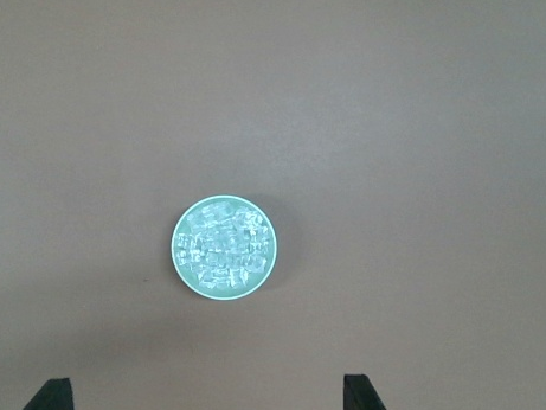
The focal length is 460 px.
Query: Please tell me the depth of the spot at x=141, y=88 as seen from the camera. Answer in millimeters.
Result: 613
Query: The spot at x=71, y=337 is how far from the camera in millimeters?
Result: 612
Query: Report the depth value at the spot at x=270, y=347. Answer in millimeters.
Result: 639
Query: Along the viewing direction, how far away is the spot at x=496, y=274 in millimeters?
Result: 667
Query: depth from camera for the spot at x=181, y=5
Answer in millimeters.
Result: 616
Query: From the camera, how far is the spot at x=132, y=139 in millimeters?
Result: 614
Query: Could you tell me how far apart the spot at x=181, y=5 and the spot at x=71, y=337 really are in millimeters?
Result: 479
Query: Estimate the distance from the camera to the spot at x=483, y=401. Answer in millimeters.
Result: 670
